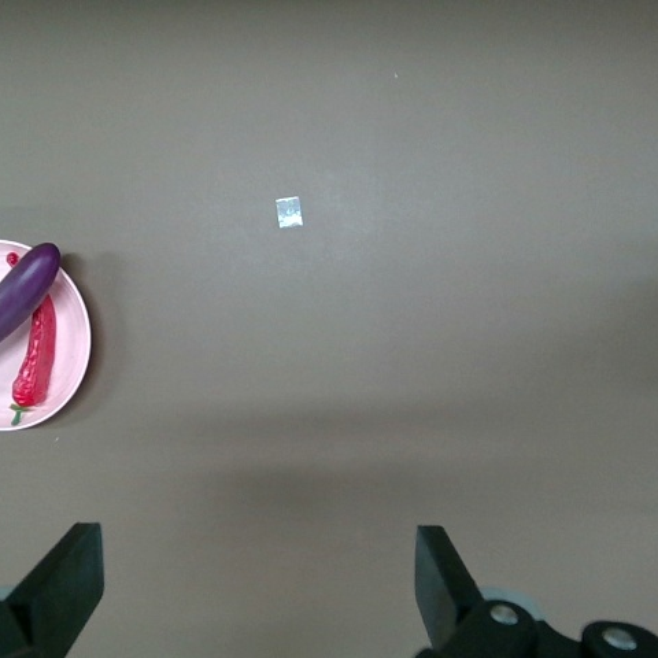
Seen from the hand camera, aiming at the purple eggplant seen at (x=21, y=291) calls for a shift up.
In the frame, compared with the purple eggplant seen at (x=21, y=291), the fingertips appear lower.
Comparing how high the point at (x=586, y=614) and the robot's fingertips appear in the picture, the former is lower.
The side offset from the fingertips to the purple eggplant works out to 25 cm to the left.
